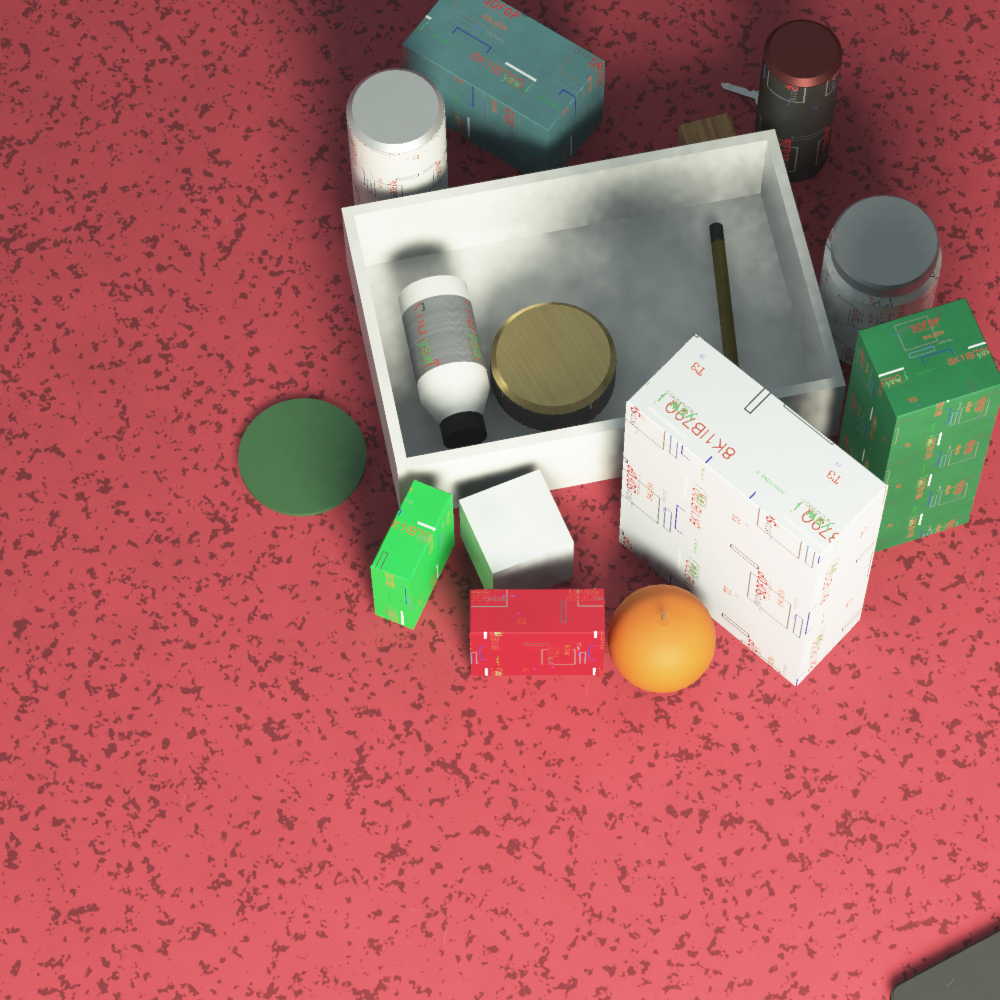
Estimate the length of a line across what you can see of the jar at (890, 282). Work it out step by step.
Real size ~ 7.6 cm
Edges: (821, 272), (935, 290)
Apparent size = sqrt((935 - 821)**2 + (290 - 272)**2) = 115 px
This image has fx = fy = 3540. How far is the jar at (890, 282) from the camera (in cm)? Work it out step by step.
Depth = focal length * real size / apparent size = 3540 * 7.6 / 115 = 233.9 cm
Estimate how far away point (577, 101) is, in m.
2.425
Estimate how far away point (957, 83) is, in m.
2.509
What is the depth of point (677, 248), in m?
2.450
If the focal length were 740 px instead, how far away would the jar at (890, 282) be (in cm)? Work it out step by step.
Depth = focal length * real size / apparent size = 740 * 7.6 / 115 = 48.9 cm
